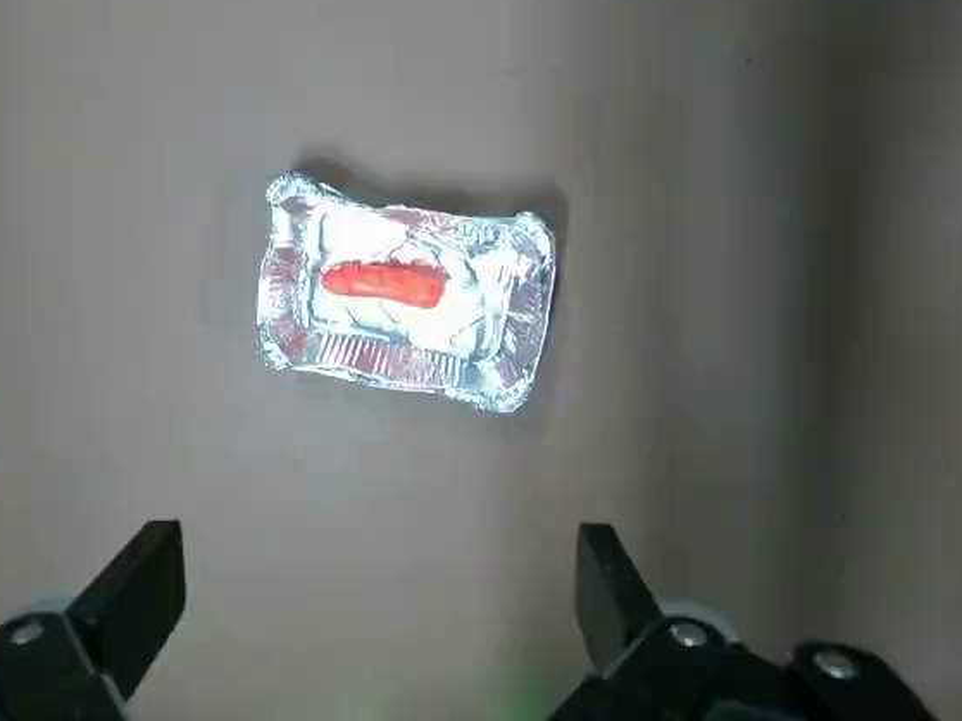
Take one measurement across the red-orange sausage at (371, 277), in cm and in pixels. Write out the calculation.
Actual span ≈ 9.4 cm
Edge pixels: (325, 271), (443, 288)
Apparent span = √((443 - 325)² + (288 - 271)²) = 119 px
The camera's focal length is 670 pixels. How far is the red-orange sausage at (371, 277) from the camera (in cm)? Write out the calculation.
Distance from the camera = focal length · actual span / apparent span = 670 · 9.4 / 119 = 52.9 cm
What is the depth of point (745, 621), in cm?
60.7
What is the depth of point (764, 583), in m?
0.60
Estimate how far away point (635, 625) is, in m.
0.10
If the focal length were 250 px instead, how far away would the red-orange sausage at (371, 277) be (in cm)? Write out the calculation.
Distance from the camera = focal length · actual span / apparent span = 250 · 9.4 / 119 = 19.7 cm
